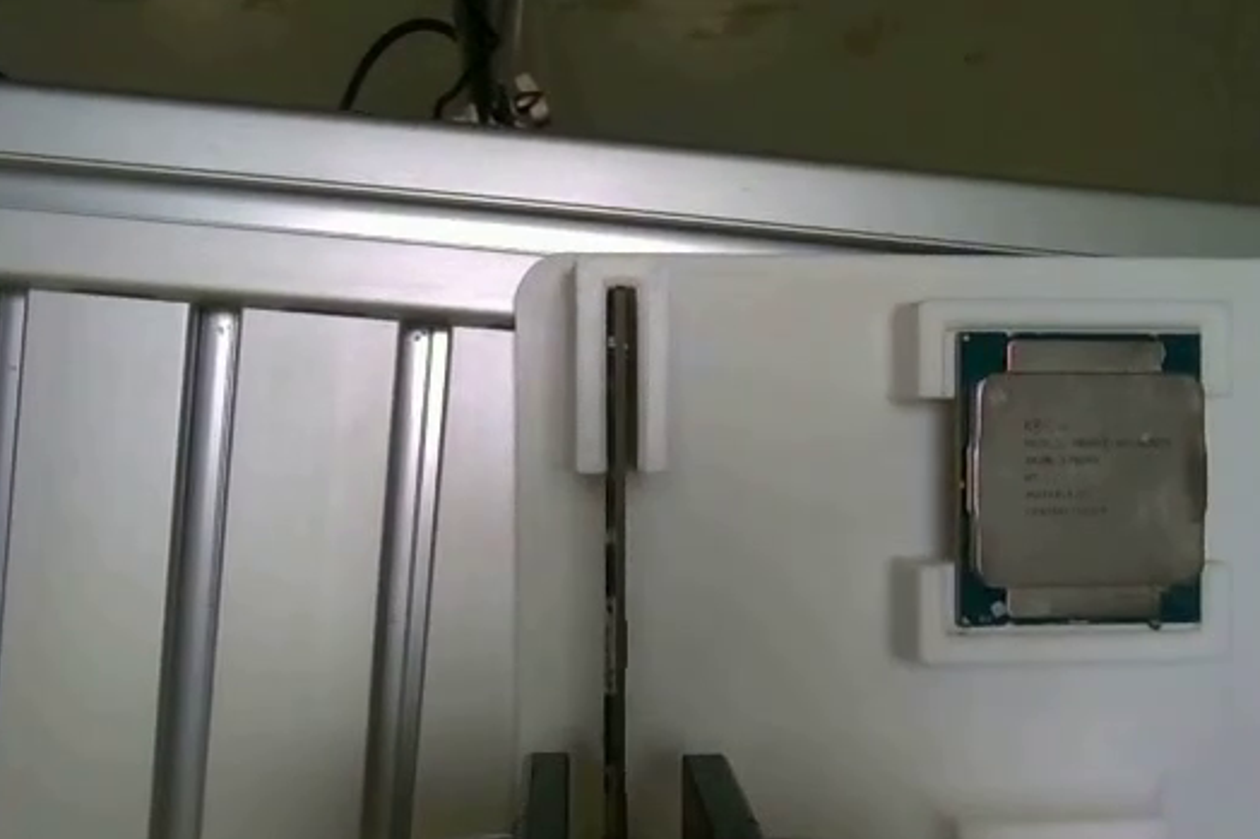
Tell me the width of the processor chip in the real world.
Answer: 4.3 cm
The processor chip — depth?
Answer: 16.4 cm
